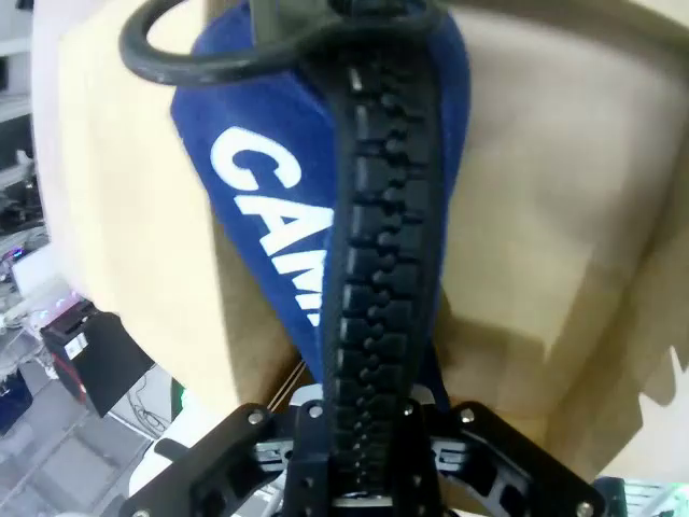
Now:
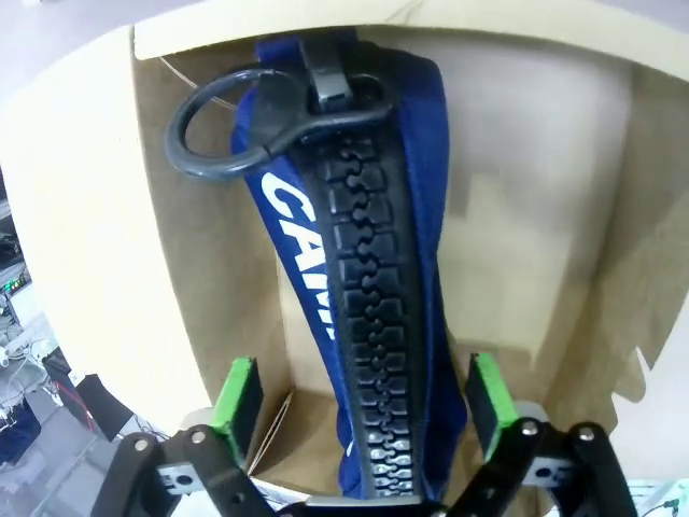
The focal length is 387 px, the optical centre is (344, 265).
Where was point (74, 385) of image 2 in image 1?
[70, 357]
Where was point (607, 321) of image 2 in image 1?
[638, 322]
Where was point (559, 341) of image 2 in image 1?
[583, 342]
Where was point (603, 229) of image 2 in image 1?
[638, 231]
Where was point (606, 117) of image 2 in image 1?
[650, 121]
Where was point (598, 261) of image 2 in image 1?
[630, 262]
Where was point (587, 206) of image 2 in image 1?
[625, 206]
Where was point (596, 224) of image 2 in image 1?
[632, 225]
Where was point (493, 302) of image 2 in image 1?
[524, 296]
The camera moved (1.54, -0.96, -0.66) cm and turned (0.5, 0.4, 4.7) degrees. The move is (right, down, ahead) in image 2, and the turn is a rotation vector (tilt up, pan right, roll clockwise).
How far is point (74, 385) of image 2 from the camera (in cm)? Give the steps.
Same point in image 1: (70, 357)
Lens distortion: too large to triangulate
Depth by eye ~ 139.1 cm
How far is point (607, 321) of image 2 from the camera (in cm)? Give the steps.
Same point in image 1: (638, 322)
Lens distortion: too large to triangulate
Depth by eye ~ 15.0 cm
